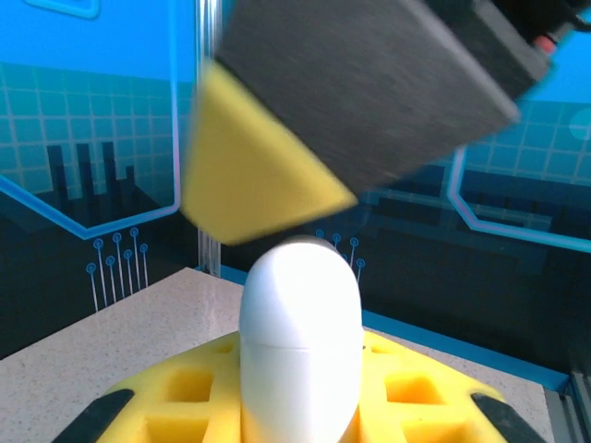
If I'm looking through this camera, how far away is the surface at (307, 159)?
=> ~63mm
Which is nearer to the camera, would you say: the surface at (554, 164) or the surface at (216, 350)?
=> the surface at (216, 350)
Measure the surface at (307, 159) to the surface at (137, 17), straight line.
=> ~680mm
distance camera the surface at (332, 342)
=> ~54mm
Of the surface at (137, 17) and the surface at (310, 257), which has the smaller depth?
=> the surface at (310, 257)
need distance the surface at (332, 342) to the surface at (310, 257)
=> ~15mm
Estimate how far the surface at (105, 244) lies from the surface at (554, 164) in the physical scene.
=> ~727mm
